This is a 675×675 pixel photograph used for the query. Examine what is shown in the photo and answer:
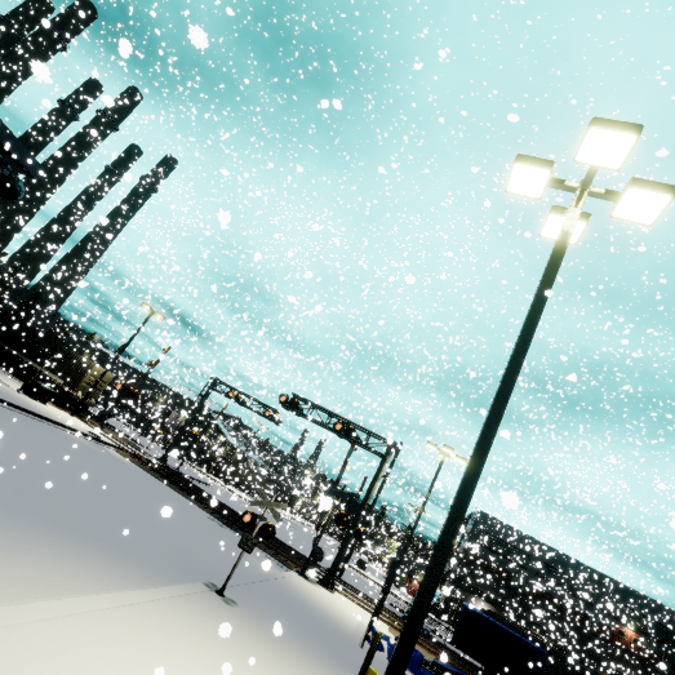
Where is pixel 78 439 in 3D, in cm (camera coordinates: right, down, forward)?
(-1515, 597, 2313)

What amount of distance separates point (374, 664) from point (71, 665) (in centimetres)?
1163

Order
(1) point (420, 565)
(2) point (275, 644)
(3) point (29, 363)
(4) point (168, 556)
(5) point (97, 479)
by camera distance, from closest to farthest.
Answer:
1. (2) point (275, 644)
2. (4) point (168, 556)
3. (5) point (97, 479)
4. (3) point (29, 363)
5. (1) point (420, 565)

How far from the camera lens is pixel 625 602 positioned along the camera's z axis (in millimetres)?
54700

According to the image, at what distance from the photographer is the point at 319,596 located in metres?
18.8

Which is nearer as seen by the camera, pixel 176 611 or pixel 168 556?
pixel 176 611

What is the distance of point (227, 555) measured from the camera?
17246mm

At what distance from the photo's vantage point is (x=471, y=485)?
5306 millimetres

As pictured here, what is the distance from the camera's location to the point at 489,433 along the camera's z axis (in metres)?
5.59

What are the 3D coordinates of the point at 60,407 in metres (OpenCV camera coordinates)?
(-21.75, 5.49, 30.96)

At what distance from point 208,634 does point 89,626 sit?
2.97 metres

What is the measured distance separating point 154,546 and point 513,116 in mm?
14066

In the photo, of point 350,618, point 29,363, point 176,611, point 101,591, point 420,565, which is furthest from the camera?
point 420,565

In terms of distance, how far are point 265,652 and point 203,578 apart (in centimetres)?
418

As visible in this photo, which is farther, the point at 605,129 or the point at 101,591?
the point at 101,591

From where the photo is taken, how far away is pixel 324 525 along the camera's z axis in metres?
22.5

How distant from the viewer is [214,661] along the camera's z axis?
718 centimetres

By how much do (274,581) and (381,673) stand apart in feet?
17.2

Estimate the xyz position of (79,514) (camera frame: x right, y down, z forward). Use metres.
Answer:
(-7.30, 5.00, 11.20)

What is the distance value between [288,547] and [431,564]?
29097 millimetres

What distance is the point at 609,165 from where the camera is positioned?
6.81 m

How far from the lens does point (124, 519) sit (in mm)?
13319

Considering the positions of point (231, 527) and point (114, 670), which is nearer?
point (114, 670)
